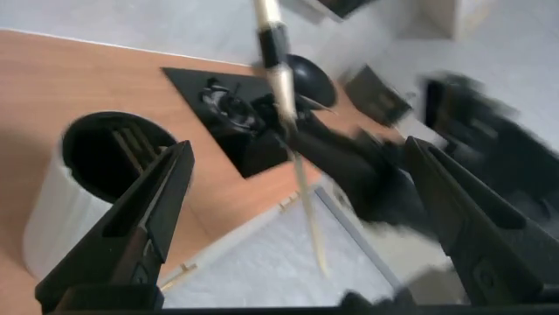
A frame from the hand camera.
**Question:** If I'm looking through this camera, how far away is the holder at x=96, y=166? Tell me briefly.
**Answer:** Roughly 29 centimetres.

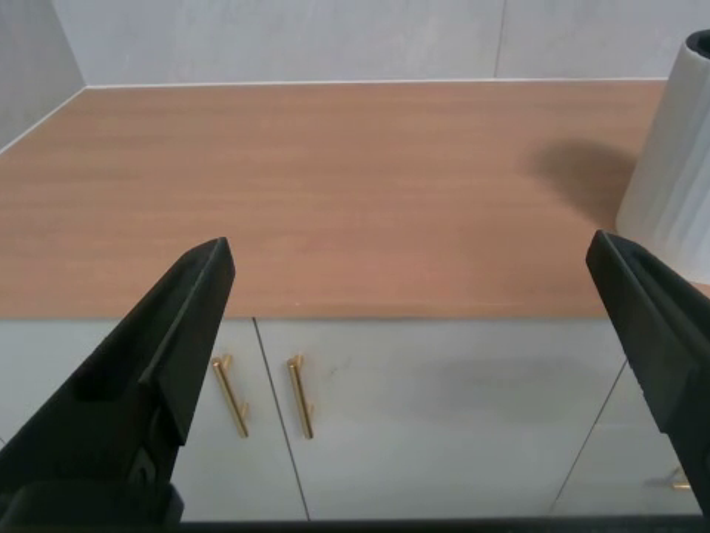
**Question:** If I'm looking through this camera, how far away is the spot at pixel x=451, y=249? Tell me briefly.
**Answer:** Roughly 50 centimetres.

